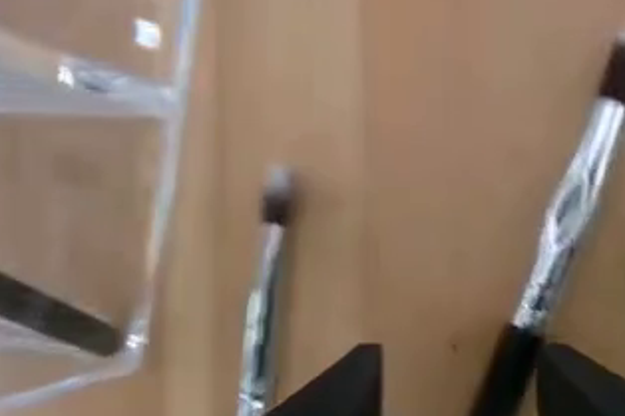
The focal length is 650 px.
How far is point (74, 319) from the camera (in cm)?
13.6
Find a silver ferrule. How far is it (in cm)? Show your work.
Pixel: (572, 208)
Endpoints: (520, 328), (618, 104)
Size in the image = sqrt((618 - 520)^2 + (328 - 104)^2) = 244 px
Real size: about 4.1 cm
Distance = focal length * real size / size in the image = 650 * 4.1 / 244 = 10.9 cm
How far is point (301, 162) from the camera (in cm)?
12.4
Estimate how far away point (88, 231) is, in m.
0.138
